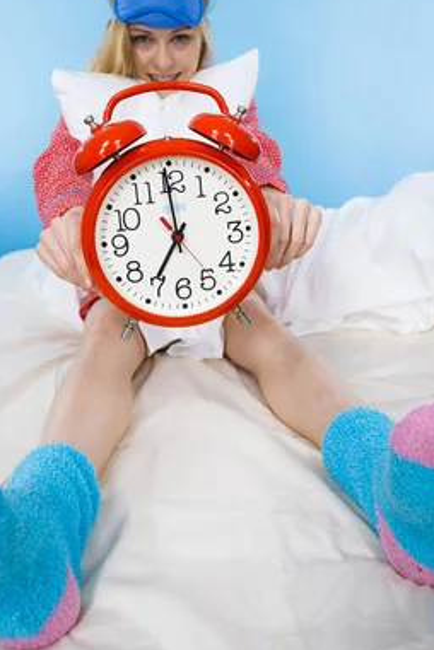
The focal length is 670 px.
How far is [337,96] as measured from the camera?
245 cm

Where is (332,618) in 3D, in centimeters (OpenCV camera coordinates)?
(11, 27, 65)

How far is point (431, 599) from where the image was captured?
0.67 meters

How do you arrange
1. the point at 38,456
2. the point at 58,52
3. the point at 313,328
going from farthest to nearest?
the point at 58,52 > the point at 313,328 > the point at 38,456

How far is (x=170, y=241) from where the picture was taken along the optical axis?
0.80m

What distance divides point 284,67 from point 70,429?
1.94 meters

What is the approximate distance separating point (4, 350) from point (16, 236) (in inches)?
53.3

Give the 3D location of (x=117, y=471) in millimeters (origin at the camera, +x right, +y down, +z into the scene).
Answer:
(-130, 189, 877)

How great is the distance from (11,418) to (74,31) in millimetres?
1734

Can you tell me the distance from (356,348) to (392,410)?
0.25 m

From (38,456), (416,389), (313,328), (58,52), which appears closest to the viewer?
(38,456)

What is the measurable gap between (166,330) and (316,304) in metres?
0.37

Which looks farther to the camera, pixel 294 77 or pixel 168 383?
pixel 294 77

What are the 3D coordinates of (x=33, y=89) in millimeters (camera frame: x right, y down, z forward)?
(-667, -855, 2337)

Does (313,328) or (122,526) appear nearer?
(122,526)

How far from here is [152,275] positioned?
0.81m

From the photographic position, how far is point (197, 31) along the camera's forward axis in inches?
53.1

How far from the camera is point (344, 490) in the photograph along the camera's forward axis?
829 mm

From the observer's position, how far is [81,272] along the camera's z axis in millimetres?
811

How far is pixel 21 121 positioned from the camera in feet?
7.77

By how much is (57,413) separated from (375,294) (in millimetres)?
734

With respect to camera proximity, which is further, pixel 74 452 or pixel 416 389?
pixel 416 389

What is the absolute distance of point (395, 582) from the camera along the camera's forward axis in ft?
2.27
